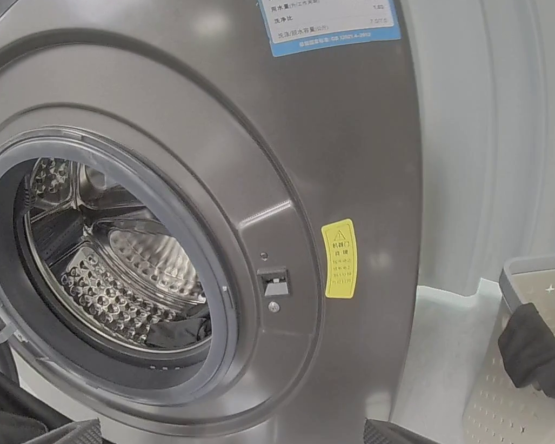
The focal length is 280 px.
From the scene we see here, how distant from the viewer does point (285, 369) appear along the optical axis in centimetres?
23.7

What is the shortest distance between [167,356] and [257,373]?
16.8cm

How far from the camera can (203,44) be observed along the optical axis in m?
0.141

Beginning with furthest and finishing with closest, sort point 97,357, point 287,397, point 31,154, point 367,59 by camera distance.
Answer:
1. point 97,357
2. point 287,397
3. point 31,154
4. point 367,59

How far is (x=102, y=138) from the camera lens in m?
0.170

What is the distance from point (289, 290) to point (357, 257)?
0.179 feet

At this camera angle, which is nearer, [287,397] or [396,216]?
[396,216]

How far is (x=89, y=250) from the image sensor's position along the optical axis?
53.4 centimetres

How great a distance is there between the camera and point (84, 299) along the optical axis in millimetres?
464

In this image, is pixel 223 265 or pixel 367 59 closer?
pixel 367 59

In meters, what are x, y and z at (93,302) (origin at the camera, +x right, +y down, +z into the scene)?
(-0.369, 0.151, 0.476)

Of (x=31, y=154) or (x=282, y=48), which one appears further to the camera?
(x=31, y=154)

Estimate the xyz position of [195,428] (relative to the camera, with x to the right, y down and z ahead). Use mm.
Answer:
(-101, 271, 297)

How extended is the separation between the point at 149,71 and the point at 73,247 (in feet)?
1.674

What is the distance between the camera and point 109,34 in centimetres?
13.9

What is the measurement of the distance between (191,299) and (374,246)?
535 mm

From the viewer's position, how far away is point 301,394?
247 millimetres

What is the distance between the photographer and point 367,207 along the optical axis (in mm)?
167

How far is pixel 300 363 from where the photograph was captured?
23.1 cm

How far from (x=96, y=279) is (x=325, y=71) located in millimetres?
584

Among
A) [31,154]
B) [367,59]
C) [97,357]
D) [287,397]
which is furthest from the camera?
[97,357]

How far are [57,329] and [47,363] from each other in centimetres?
6.8

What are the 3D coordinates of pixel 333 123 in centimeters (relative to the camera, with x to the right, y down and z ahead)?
(3.0, -5.3, 15.2)
